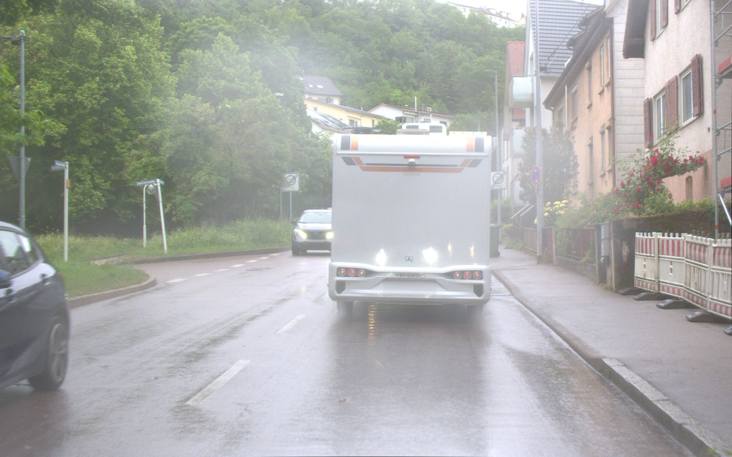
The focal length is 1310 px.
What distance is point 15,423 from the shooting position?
30.2 ft

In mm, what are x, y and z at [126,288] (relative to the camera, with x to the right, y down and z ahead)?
(-4147, 1114, 22799)

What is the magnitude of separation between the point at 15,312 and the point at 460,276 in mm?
8923

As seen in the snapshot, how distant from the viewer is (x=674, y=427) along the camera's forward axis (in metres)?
9.01

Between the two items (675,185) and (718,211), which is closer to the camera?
(718,211)

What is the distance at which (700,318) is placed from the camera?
56.9 feet

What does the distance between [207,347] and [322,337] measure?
192 cm

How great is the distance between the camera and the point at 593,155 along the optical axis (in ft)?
160

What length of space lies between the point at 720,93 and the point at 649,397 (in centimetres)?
1815

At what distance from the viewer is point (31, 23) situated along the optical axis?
1749cm

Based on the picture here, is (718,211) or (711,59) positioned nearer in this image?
(718,211)

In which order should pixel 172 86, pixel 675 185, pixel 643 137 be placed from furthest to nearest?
pixel 172 86 > pixel 643 137 > pixel 675 185

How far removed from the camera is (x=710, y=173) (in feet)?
92.2

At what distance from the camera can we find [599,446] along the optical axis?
855 centimetres

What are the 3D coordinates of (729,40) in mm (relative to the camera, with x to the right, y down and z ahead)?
(7554, -3749, 26929)

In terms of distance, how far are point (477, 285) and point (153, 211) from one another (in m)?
53.0

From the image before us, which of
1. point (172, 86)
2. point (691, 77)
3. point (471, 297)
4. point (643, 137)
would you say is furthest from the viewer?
point (172, 86)

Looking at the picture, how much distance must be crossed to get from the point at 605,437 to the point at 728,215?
51.9ft

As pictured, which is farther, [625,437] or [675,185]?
[675,185]

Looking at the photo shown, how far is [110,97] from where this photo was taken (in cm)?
6222

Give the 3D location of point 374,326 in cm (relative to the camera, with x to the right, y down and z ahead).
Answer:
(14, 137, 1745)

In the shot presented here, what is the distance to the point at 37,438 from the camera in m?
8.47

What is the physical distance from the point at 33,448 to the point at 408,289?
9588 millimetres
